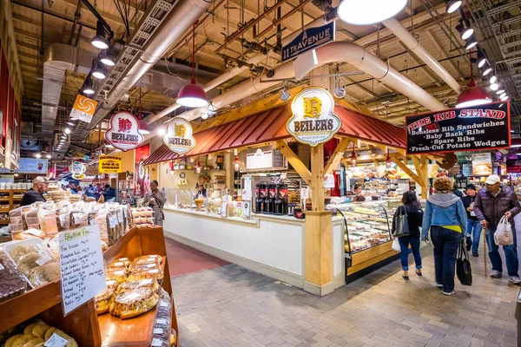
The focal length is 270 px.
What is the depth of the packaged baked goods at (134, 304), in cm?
177.8
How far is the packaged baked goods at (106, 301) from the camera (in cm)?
181.5
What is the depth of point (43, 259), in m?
1.199
